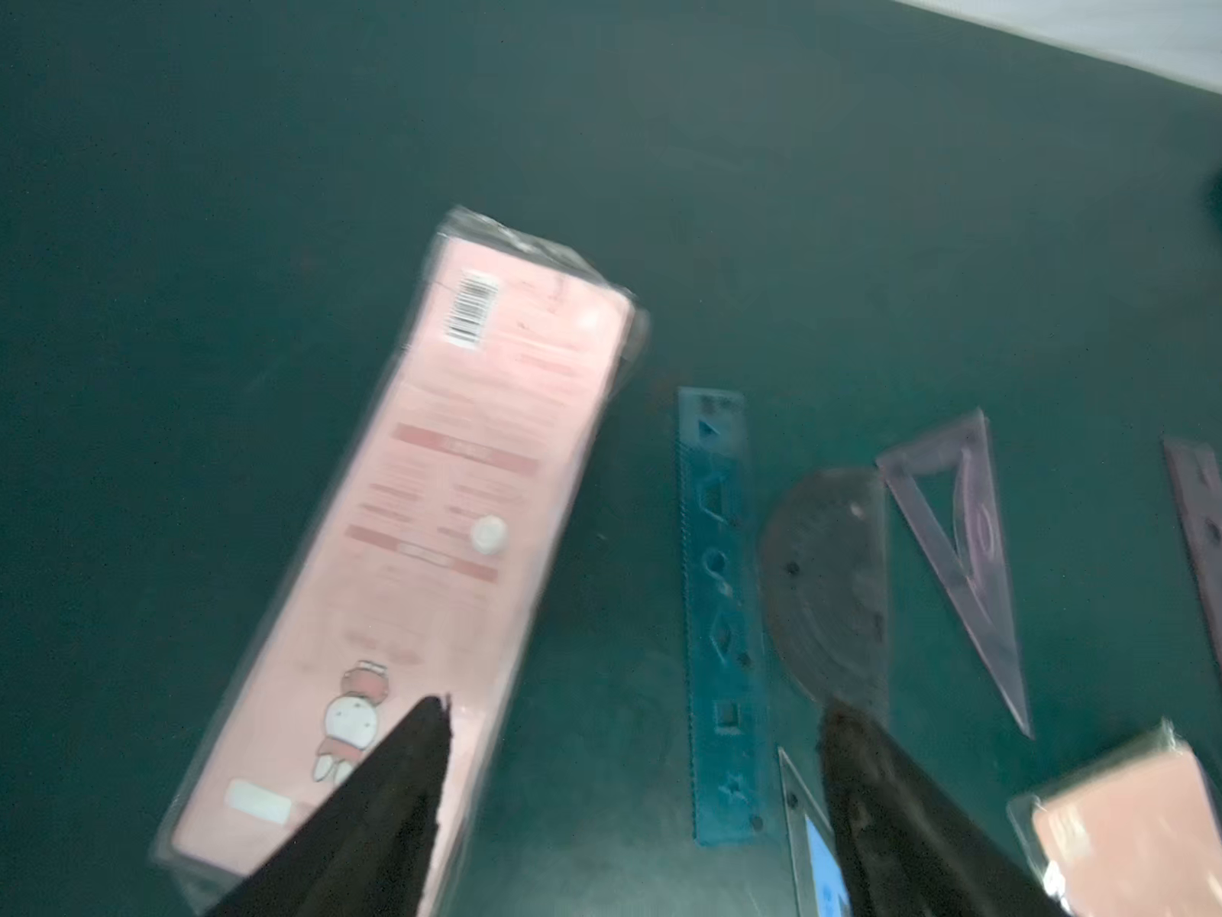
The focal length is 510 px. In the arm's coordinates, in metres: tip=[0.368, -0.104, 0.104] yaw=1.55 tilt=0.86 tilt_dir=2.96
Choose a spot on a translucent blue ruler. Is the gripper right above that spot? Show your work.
Translucent blue ruler: pixel (733, 797)
Where the gripper would land: (590, 701)
Gap right in the picture ≈ 0.051 m
Gap up in the picture ≈ -0.029 m
Picture right, in the arm's axes = (cos(yaw), sin(yaw)) = (cos(1.55), sin(1.55)) = (0.021, 1.000)
Picture up, in the arm's axes = (-sin(yaw), cos(yaw)) = (-1.000, 0.021)
Move = gap right * picture right + gap up * picture up = 0.051 * (0.021, 1.000) + (-0.029) * (-1.000, 0.021) = (0.030, 0.050) m
Target = tip + move = (0.368, -0.104) + (0.030, 0.050) = (0.398, -0.054) m
Distance to move = sqrt(0.030^2 + 0.050^2) = 0.058 m
Lined up (within 0.02 m)? 0.058 >= 0.02, so no
